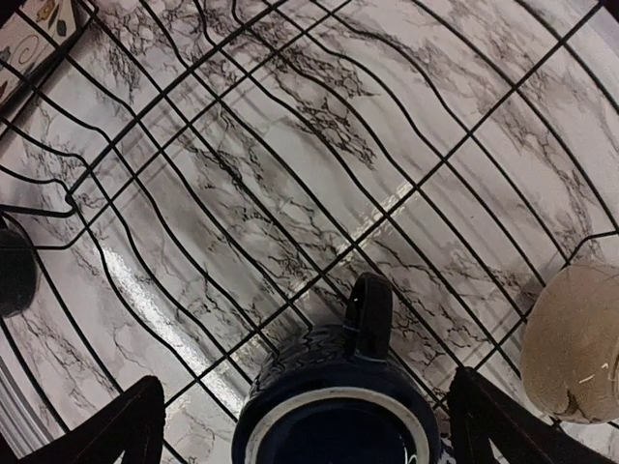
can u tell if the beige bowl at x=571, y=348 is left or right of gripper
Right.
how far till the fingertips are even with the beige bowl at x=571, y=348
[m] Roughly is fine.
Roughly 0.03 m.
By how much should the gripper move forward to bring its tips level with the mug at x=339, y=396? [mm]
About 7 mm along the axis.
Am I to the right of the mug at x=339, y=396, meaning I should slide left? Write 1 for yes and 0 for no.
0
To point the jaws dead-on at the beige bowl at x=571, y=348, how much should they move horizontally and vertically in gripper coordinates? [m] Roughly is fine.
It's 0.15 m right and 0.03 m down in the gripper's frame.
